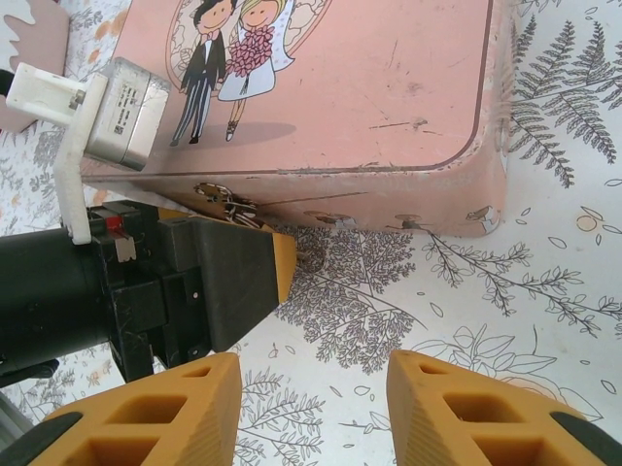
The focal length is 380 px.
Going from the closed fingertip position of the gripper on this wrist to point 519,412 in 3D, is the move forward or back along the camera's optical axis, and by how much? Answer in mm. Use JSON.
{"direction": "back", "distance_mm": 30}

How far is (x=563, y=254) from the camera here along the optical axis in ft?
0.564

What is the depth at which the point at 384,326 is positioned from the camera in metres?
0.204

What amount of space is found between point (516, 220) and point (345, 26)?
121mm

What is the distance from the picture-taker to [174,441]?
2.24 inches

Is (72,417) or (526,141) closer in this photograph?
(72,417)

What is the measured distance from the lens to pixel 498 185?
16.4 cm

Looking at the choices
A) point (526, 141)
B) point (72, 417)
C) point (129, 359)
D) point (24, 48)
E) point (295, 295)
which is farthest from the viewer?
point (24, 48)

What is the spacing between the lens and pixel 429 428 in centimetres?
6.4

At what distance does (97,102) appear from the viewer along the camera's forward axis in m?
0.157

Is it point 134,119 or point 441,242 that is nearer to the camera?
point 134,119

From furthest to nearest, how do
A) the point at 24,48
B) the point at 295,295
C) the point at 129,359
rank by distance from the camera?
the point at 24,48 > the point at 295,295 > the point at 129,359

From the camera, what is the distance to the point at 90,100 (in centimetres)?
15.6

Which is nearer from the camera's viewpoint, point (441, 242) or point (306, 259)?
point (441, 242)

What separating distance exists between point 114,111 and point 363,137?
0.345 ft

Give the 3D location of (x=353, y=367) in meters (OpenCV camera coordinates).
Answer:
(0.022, 0.073, 0.206)

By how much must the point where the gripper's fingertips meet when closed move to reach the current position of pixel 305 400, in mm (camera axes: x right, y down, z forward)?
(-4, 60, 120)

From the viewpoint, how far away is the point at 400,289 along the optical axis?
0.671 feet

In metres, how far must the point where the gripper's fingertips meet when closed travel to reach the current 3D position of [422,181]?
0.075

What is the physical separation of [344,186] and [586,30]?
0.159 metres

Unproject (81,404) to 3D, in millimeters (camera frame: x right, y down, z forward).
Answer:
(-41, 31, 67)

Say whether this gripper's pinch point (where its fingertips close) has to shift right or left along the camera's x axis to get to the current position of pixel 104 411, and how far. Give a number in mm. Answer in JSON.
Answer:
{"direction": "left", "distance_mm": 36}

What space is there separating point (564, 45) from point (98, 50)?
50.9cm

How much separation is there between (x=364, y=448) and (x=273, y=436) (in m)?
0.056

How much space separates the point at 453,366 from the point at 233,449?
53 mm

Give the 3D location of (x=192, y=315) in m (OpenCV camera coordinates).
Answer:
(-0.051, 0.036, 0.165)

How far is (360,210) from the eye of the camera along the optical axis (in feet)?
0.599
